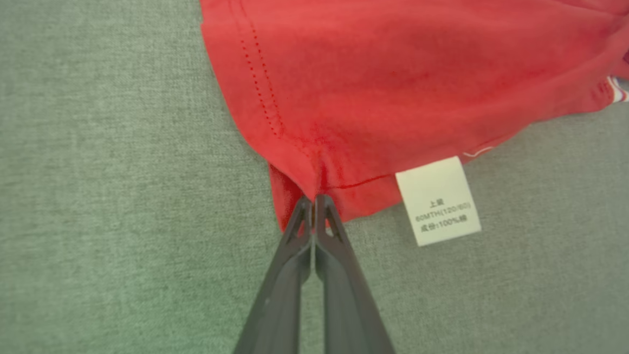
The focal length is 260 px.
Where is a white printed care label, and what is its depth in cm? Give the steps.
Pixel: (433, 186)
Opposite edges: (427, 165), (450, 238)
Size in pixels = sqrt((450 - 427)^2 + (238 - 165)^2) = 77 px
Real size: about 3.2 cm
Distance = focal length * real size / size in pixels = 260 * 3.2 / 77 = 10.8 cm
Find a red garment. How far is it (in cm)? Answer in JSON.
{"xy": [381, 80], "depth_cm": 11.8}
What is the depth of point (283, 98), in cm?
11.3
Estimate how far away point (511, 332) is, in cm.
12.7
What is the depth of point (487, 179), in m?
0.134
